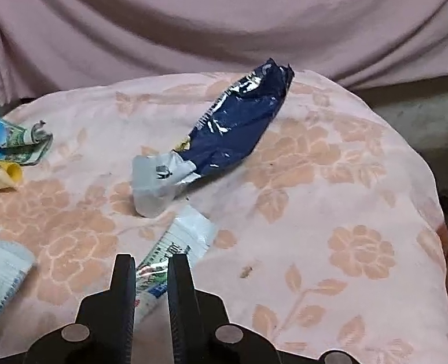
Work out how far the tube located at (178, 243) is from the camera's viewpoint.
Answer:
172 millimeters
Compute the norm of the vector from the point at (173, 148) to the tube located at (178, 243).
Answer:
84 millimeters
Which is at less depth: the point at (239, 247) or the point at (66, 337)?
Answer:
The point at (66, 337)
I want to know how far the point at (393, 285) is from the point at (239, 247).
Answer:
77 millimeters
